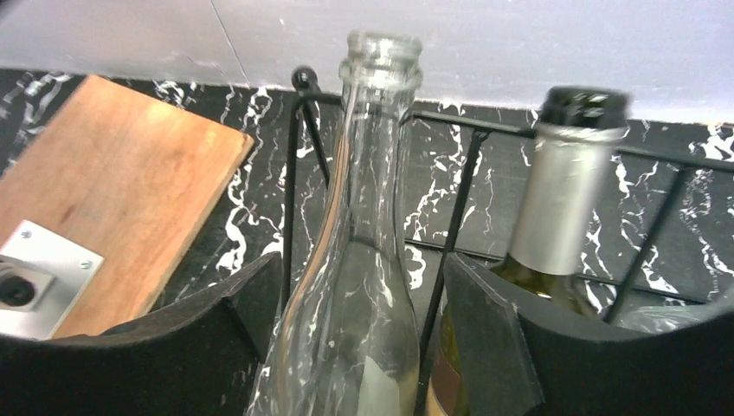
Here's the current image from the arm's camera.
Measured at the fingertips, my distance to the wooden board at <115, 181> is 34.5 centimeters.
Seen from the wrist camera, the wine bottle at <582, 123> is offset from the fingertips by 7.6 centimeters right.
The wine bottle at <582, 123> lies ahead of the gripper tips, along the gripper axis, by 2.3 centimeters.
